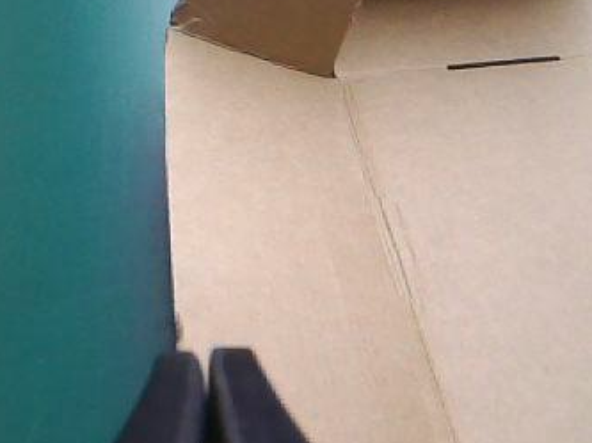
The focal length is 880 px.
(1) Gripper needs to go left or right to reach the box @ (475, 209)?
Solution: right
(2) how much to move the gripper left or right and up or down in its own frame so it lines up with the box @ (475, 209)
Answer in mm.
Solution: 125 millimetres right, 78 millimetres down
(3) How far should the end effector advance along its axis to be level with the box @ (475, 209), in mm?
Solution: around 261 millimetres
